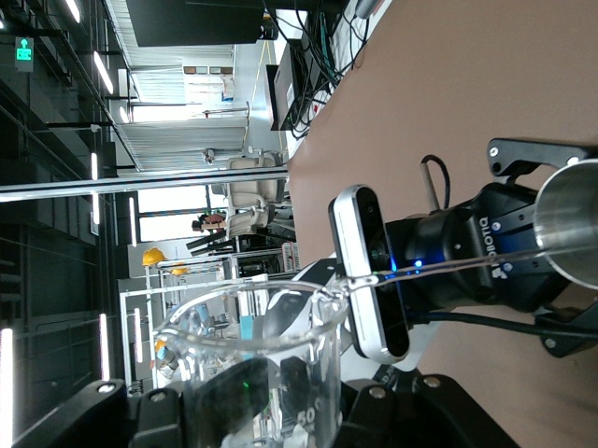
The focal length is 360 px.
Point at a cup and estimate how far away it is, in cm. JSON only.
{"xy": [256, 345], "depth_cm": 9.7}
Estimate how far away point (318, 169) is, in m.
1.020
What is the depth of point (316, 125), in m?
0.998
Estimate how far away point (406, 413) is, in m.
0.101
